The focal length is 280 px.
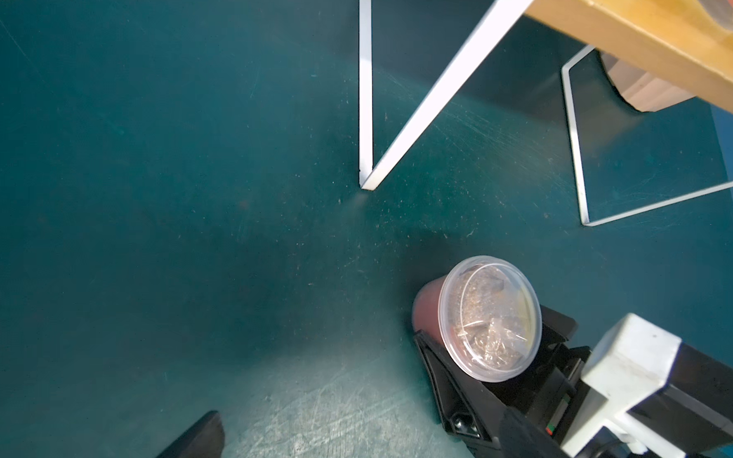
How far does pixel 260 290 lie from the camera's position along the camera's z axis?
7.43 inches

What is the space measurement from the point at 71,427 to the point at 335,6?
1.133ft

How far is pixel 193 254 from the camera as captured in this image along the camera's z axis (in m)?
0.180

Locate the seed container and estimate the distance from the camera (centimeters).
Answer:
(489,318), 18.0 centimeters

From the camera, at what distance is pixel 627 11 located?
0.373 ft

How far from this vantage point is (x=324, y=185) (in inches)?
8.85

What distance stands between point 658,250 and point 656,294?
6.0 centimetres

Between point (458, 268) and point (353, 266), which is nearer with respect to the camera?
point (458, 268)

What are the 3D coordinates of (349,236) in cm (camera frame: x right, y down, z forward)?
(-1.4, 0.7, 22.2)

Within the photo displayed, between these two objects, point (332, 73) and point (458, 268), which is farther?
point (332, 73)

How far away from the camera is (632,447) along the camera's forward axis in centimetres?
13.1

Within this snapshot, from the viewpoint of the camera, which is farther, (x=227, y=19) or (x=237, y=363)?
(x=227, y=19)

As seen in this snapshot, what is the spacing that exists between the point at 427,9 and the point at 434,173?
0.174 meters

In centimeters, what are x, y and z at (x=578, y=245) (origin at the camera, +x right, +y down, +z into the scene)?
(24.0, 1.9, 31.9)

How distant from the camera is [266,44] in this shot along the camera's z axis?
0.237m

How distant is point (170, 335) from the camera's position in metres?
0.165

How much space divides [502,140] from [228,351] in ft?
1.045

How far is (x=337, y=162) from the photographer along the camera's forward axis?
234mm
